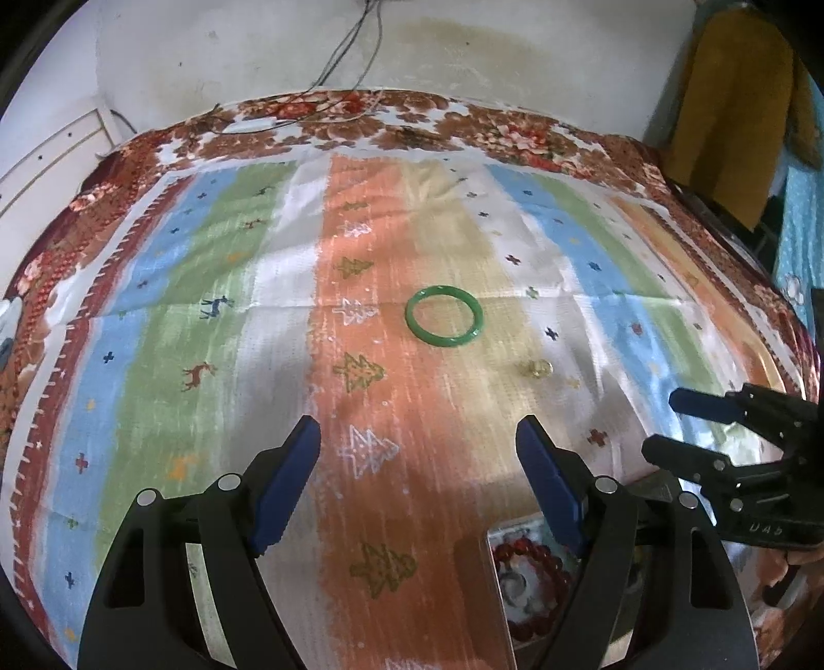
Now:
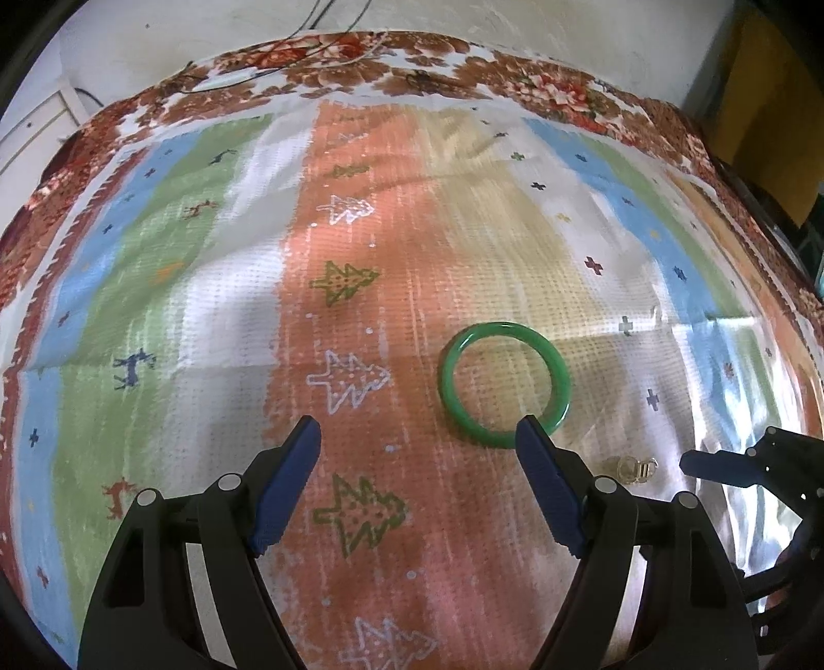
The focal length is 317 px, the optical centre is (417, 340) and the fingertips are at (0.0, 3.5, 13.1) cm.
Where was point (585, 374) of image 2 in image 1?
[497, 315]
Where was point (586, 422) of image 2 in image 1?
[496, 339]
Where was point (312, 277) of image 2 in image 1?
[334, 264]
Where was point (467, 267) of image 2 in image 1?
[425, 260]
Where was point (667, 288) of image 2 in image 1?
[575, 273]
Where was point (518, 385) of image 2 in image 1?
[452, 316]
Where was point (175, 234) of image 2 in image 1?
[238, 237]
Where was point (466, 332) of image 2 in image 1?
[423, 291]
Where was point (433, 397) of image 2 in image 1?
[401, 320]
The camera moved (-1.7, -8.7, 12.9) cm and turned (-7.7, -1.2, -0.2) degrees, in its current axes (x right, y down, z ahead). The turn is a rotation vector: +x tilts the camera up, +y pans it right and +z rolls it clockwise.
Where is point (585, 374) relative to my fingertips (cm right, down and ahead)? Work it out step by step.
Match in image 1: (497, 315)
Lens distortion: large, but it has little effect on this depth
Corrected for the turn = (497, 315) rotated by (7.7, 1.2, 0.2) degrees = (506, 271)
Shift in y = 271 - 374 = -103 px
Pixels from centre = 271 - 340 = -69 px
Depth = (focal length * move down - pixels from centre * move ahead) / shift = (317 * (-8.7) - (-69) * 12.9) / (-103) = (-2757.9 - (-890.1)) / (-103) = -1867.8 / (-103) = 18.1 cm
Right of the camera ~ 10.6 cm
Down from the camera ~ 2.2 cm
Offset = (right, down, depth) - fingertips = (10.6, 2.2, 18.1) - (0.0, 3.5, 13.1) = (10.6, -1.3, 5.0) cm
Between the fingers? no
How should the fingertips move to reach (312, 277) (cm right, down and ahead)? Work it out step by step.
Match in image 1: (334, 264)
Lens distortion: small
Corrected for the turn = (334, 264) rotated by (7.7, 1.2, 0.2) degrees = (338, 217)
Shift in y = 217 - 277 = -60 px
Pixels from centre = 217 - 340 = -123 px
Depth = (focal length * move down - pixels from centre * move ahead) / shift = (317 * (-8.7) - (-123) * 12.9) / (-60) = (-2757.9 - (-1586.7)) / (-60) = -1171.2 / (-60) = 19.5 cm
Right of the camera ~ -6.8 cm
Down from the camera ~ -4.1 cm
Offset = (right, down, depth) - fingertips = (-6.8, -4.1, 19.5) - (0.0, 3.5, 13.1) = (-6.8, -7.6, 6.4) cm
Between the fingers? no
